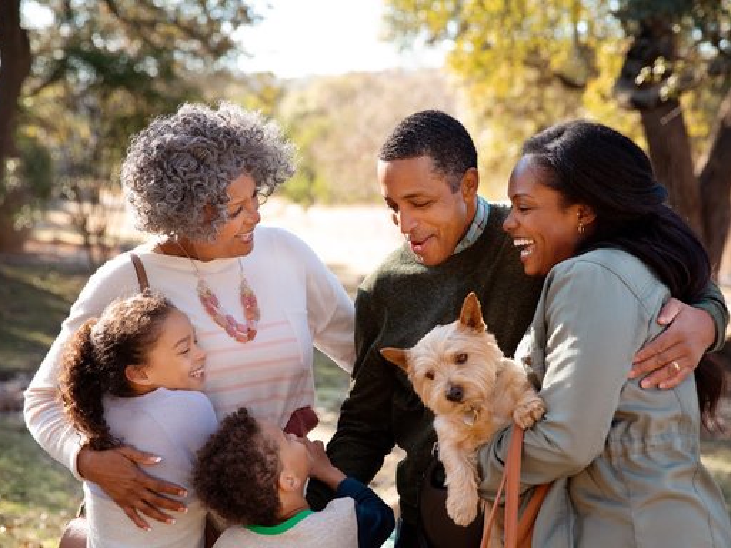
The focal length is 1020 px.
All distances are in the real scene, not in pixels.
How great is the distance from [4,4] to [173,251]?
47.6 feet

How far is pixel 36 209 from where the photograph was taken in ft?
61.1

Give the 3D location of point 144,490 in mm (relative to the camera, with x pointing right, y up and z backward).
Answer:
(-669, -656, -3103)

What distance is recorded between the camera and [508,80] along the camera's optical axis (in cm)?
1472

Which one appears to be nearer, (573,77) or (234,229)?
(234,229)

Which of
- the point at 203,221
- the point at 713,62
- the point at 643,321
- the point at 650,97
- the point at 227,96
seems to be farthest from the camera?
the point at 227,96

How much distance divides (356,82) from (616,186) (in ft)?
168

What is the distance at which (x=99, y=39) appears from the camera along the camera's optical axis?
18213mm

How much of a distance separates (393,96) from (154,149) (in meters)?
45.5

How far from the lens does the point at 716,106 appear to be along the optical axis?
19.0 m

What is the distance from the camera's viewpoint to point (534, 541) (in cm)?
269

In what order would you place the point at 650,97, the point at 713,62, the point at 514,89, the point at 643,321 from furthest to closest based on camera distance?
the point at 514,89 → the point at 650,97 → the point at 713,62 → the point at 643,321

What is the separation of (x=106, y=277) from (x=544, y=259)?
58.0 inches

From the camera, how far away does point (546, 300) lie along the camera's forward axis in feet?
8.84

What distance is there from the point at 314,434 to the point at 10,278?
975cm

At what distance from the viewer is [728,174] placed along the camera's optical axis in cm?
1190

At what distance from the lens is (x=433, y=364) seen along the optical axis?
115 inches

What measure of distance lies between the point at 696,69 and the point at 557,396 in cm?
681

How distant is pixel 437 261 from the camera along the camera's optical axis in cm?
353

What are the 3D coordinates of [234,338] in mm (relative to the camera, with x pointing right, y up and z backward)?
(-450, -224, -3520)

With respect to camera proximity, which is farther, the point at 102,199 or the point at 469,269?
the point at 102,199

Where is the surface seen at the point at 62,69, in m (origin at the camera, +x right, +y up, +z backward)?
(-4.66, 3.15, -15.73)

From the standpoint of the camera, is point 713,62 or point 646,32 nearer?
point 713,62
